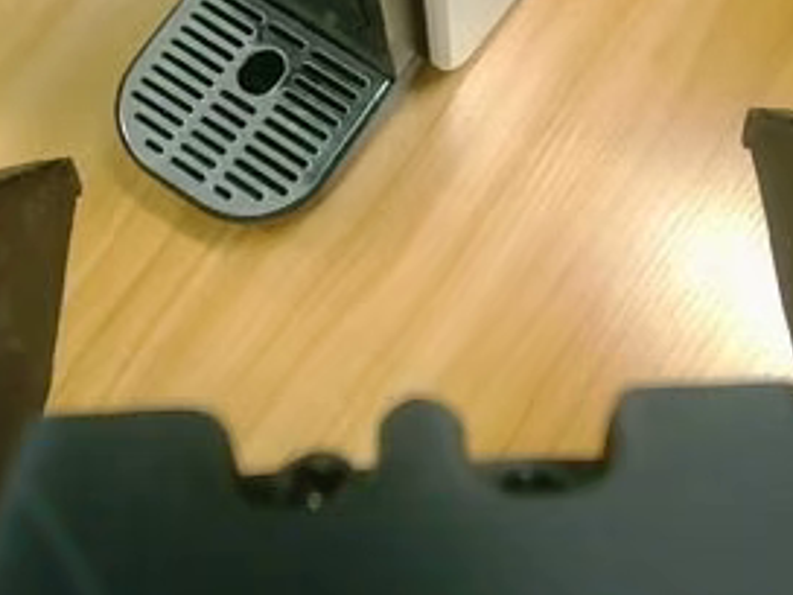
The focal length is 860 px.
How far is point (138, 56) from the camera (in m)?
0.311
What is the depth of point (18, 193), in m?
0.108
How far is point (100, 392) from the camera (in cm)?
30.9
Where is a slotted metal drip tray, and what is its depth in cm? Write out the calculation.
Pixel: (240, 109)
Edge pixels: (144, 47), (334, 166)
Size in pixels = sqrt((334 - 144)^2 + (166 - 47)^2) = 224 px
True size: about 8.3 cm
Depth = focal length * true size / size in pixels = 860 * 8.3 / 224 = 31.9 cm
